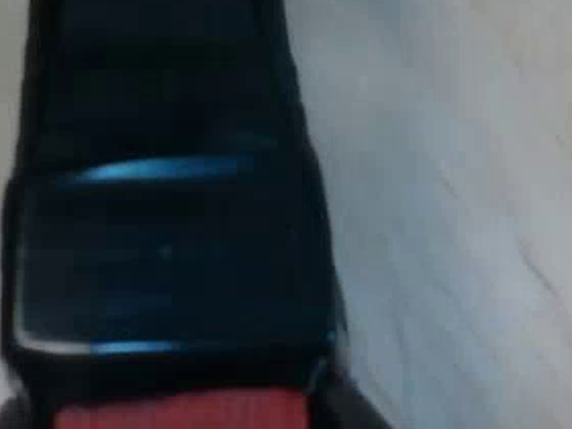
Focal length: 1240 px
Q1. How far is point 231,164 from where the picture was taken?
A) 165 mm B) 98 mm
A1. B

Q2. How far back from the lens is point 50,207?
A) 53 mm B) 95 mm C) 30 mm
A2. B

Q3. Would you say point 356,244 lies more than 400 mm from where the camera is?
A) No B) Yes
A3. A

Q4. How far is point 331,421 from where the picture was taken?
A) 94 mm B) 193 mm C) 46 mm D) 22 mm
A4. A

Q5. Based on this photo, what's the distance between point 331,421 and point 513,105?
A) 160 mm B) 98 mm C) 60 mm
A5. B

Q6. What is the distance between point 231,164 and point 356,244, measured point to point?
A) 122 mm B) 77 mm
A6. B

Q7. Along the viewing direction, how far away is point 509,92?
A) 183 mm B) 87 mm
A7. A

